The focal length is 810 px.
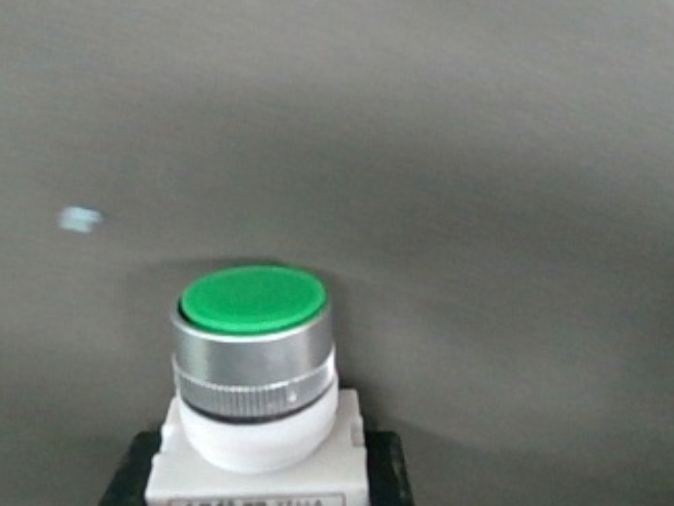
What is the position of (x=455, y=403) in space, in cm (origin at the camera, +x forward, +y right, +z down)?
(16.1, 2.3, 3.0)

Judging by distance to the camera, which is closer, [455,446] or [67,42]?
[67,42]

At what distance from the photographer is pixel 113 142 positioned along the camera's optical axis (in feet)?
0.460

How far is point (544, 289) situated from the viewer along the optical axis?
15.2cm

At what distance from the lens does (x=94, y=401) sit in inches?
6.29

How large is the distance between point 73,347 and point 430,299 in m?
0.069

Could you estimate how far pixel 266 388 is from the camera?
5.08 inches

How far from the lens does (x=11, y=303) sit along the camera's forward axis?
5.97 inches

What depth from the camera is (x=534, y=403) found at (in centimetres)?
16.2

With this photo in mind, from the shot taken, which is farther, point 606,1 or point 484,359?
point 484,359

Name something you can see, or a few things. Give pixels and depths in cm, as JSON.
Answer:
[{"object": "green cap", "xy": [254, 312], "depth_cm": 13.1}]

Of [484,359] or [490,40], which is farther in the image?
[484,359]

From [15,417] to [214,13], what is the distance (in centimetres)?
9.0

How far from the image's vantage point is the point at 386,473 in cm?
14.2

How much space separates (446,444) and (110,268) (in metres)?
0.075

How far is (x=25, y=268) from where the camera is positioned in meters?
0.149

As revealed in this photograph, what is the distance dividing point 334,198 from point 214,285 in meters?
0.027

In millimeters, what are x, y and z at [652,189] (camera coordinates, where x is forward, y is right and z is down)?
(145, 57, -12)
